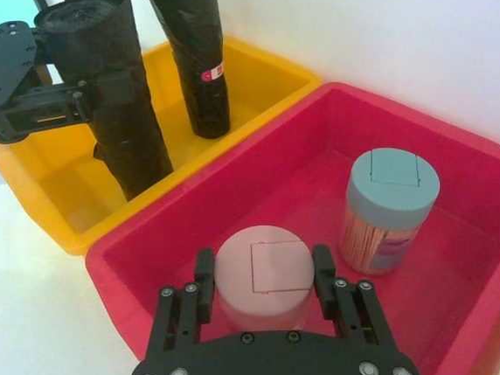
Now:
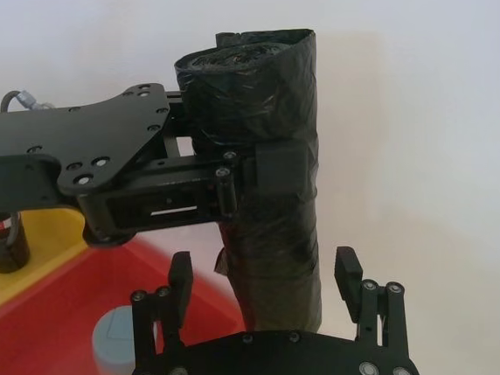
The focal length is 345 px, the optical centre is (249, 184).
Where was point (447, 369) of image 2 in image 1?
out of view
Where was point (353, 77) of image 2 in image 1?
out of view
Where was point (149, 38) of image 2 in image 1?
out of view
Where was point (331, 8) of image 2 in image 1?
out of view
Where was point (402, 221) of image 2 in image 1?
out of view
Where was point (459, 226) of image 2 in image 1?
out of view
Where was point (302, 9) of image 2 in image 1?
out of view
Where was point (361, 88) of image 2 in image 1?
out of view
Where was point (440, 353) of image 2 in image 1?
out of view
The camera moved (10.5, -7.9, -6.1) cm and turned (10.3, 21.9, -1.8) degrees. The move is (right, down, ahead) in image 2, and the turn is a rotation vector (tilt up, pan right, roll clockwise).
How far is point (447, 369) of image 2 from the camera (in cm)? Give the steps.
In image 1: out of view, so can't triangulate
Estimated depth ≈ 25.1 cm
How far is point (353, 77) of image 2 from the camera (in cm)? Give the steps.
In image 1: out of view, so can't triangulate
Estimated depth ≈ 20.2 cm
